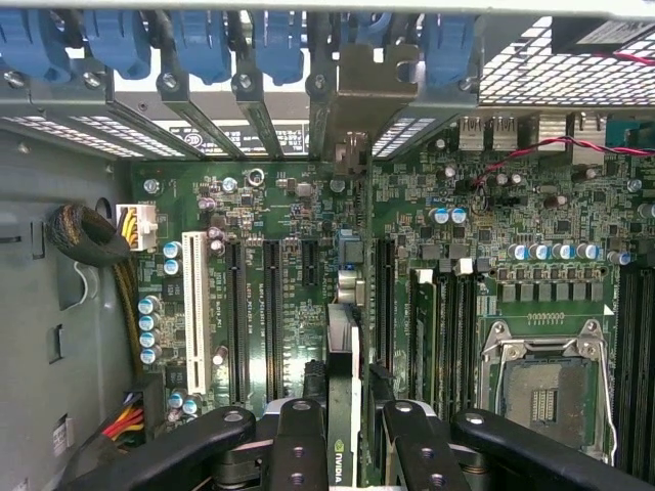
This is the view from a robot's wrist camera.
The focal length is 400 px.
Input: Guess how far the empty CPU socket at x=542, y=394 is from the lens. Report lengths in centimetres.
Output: 23 cm
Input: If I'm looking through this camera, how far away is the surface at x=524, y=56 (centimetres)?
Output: 12 cm
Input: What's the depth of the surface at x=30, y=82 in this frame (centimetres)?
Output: 11 cm
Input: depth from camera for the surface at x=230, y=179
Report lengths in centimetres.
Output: 22 cm
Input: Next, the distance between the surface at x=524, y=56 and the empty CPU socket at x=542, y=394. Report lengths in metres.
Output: 0.19 m
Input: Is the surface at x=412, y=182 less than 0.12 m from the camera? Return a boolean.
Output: false
